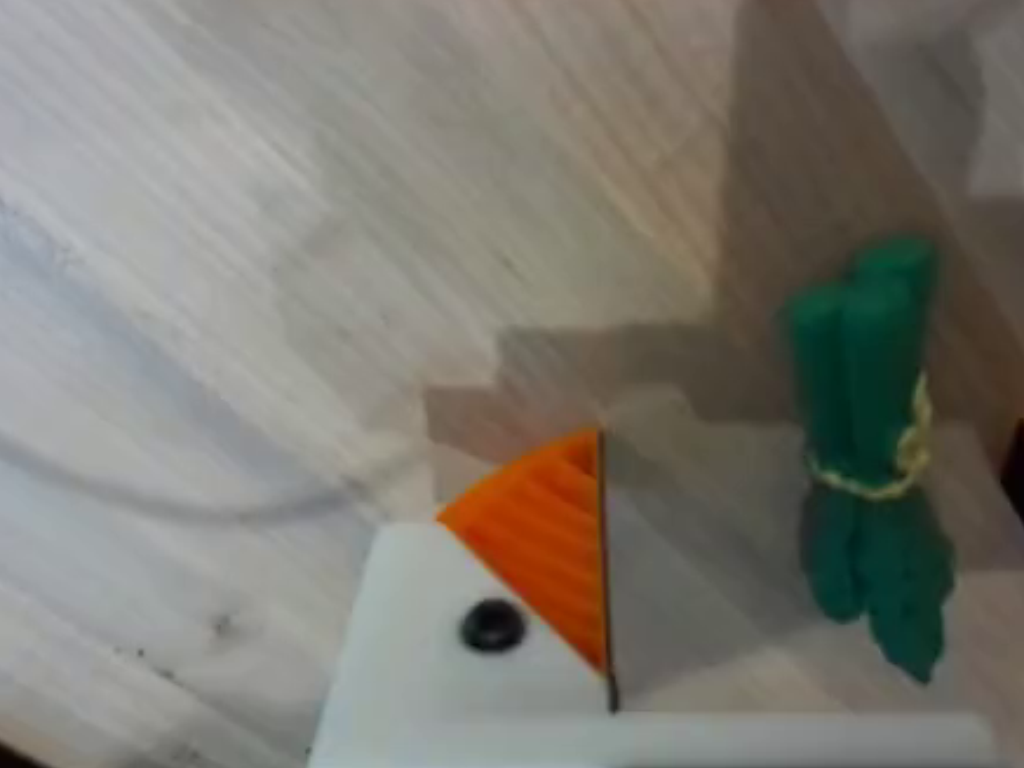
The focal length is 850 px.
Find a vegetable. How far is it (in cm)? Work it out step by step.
Pixel: (870, 445)
Edge pixels: (807, 465), (929, 457)
Apparent size = √((929 - 807)² + (465 - 457)²) = 122 px
Physical size ≈ 2.5 cm
Distance from the camera = focal length · physical size / apparent size = 850 · 2.5 / 122 = 17.4 cm
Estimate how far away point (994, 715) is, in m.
0.251
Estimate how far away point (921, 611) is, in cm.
19.3
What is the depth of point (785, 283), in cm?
17.7
